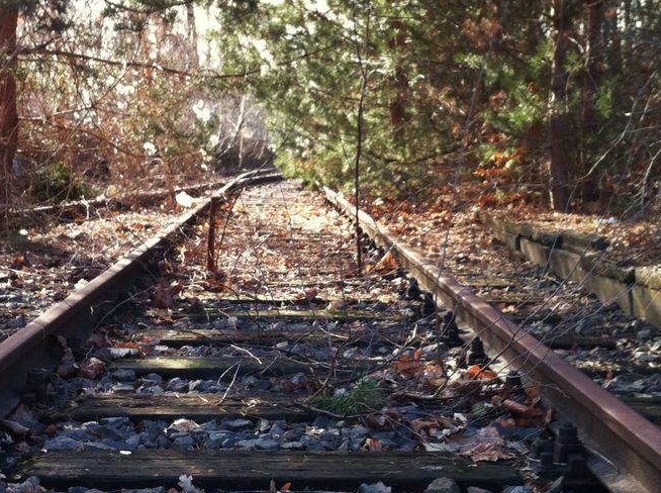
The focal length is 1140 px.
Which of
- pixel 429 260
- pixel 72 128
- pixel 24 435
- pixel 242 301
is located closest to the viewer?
pixel 24 435

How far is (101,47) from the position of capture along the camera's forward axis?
503 inches

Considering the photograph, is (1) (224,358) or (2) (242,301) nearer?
(1) (224,358)

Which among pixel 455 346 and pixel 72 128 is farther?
pixel 72 128

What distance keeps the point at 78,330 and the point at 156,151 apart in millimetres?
10077

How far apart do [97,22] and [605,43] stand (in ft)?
17.9

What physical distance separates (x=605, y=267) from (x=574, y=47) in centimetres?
429

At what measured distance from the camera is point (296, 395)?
4952 millimetres

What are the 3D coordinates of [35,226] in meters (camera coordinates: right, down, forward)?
(-3.06, -0.20, 11.78)

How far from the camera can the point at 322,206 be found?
18717mm

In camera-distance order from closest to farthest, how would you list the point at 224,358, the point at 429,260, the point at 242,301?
the point at 224,358 < the point at 242,301 < the point at 429,260

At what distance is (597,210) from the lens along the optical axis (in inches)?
456

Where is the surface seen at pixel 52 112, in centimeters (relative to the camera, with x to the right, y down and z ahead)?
(-319, -153, 1302)

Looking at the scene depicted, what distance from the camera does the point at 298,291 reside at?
27.0ft

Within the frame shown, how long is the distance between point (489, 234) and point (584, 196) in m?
1.06

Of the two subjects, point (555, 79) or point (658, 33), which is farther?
point (555, 79)

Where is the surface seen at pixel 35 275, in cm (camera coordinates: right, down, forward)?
(-220, 21, 846)

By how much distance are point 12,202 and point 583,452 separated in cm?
811

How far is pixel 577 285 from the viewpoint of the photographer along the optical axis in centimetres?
692

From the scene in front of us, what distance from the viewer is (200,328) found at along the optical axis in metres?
6.58

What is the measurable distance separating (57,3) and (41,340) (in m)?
7.34

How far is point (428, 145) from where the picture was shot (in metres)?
14.2

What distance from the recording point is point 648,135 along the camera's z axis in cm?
773
